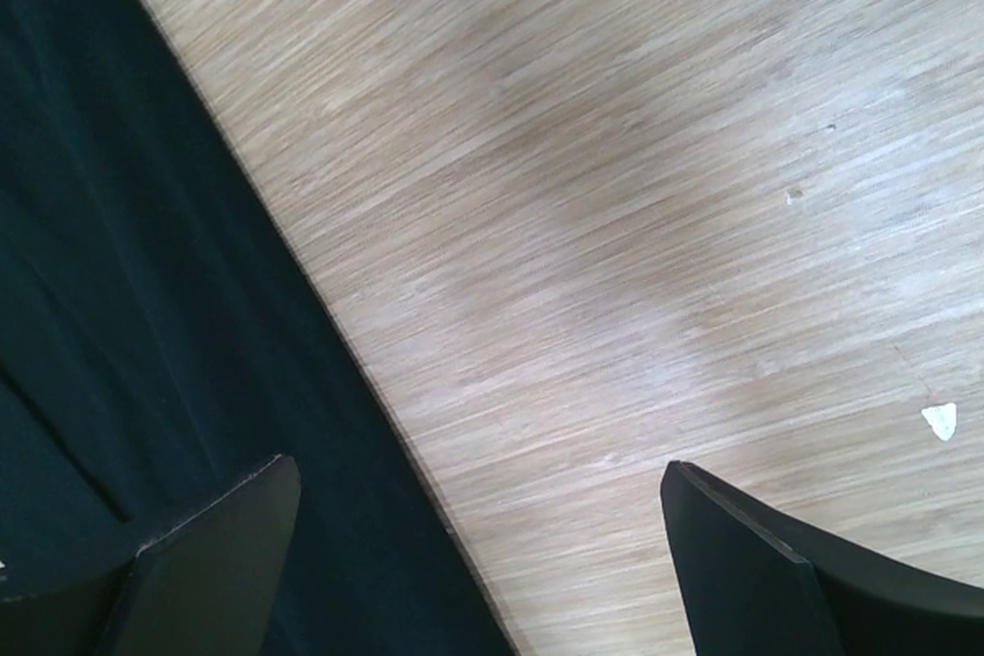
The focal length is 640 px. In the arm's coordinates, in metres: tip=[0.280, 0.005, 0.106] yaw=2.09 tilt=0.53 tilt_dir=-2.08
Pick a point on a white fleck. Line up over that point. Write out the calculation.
White fleck: pixel (939, 416)
Going straight down, the gripper lands at: (553, 341)
Offset right in the image: about 0.127 m
Offset up in the image: about -0.013 m
Image right, in the arm's axes = (cos(yaw), sin(yaw)) = (cos(2.09), sin(2.09)) = (-0.496, 0.868)
Image up, in the arm's axes = (-sin(yaw), cos(yaw)) = (-0.868, -0.496)
Move = offset right * image right + offset up * image up = 0.127 * (-0.496, 0.868) + (-0.013) * (-0.868, -0.496) = (-0.052, 0.117) m
New position = tip + move = (0.280, 0.005) + (-0.052, 0.117) = (0.228, 0.122) m
Distance to move = sqrt((-0.052)^2 + 0.117^2) = 0.128 m
Lined up to begin with (within 0.02 m)? 0.128 >= 0.02, so no
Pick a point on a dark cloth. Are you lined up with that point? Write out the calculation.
Dark cloth: pixel (151, 347)
Going straight down, the gripper lands at: (553, 341)
Offset right in the image: about -0.174 m
Offset up in the image: about -0.020 m
Image right, in the arm's axes = (cos(yaw), sin(yaw)) = (cos(2.09), sin(2.09)) = (-0.496, 0.868)
Image up, in the arm's axes = (-sin(yaw), cos(yaw)) = (-0.868, -0.496)
Move = offset right * image right + offset up * image up = -0.174 * (-0.496, 0.868) + (-0.020) * (-0.868, -0.496) = (0.104, -0.141) m
New position = tip + move = (0.280, 0.005) + (0.104, -0.141) = (0.384, -0.136) m
Distance to move = sqrt(0.104^2 + (-0.141)^2) = 0.175 m
Lined up (within 0.02 m)? 0.175 >= 0.02, so no
